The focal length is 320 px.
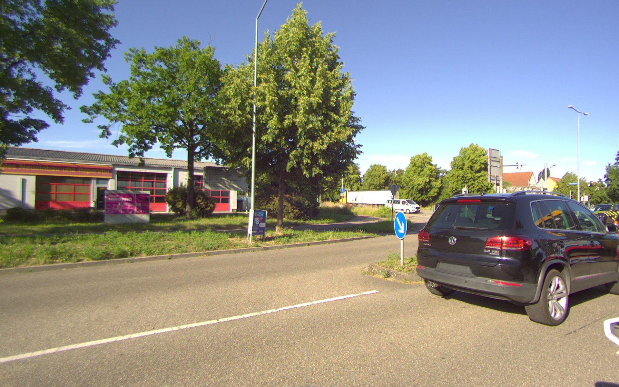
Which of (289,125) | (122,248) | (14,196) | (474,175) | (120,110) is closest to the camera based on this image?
(122,248)

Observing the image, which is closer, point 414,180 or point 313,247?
point 313,247

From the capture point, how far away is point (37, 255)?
7.80 m

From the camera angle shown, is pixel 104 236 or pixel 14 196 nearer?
pixel 104 236

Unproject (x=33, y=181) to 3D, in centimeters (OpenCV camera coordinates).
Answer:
(-2113, -102, 2406)

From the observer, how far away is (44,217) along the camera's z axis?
15934 mm

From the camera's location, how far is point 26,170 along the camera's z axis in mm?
23810

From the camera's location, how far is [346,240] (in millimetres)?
13107

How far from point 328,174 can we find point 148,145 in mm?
13867

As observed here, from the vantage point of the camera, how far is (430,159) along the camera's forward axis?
237 feet

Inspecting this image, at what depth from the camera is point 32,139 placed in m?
15.7

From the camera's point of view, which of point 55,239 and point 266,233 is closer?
point 55,239

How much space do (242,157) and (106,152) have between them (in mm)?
28057

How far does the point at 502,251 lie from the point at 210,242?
8.72 meters

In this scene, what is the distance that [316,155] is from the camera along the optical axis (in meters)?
12.7

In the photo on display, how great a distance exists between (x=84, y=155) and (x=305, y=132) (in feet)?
81.3

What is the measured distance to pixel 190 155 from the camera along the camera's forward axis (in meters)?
19.3

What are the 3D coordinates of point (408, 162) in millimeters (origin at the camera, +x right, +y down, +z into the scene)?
(22551, -7436, 74123)

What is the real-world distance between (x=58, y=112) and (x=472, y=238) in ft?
39.8

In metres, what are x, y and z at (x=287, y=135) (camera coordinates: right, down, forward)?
(-0.97, -2.35, 12.83)

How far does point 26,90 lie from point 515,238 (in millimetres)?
11722

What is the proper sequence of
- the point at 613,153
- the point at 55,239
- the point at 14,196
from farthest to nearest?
the point at 613,153
the point at 14,196
the point at 55,239

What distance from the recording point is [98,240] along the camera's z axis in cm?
990
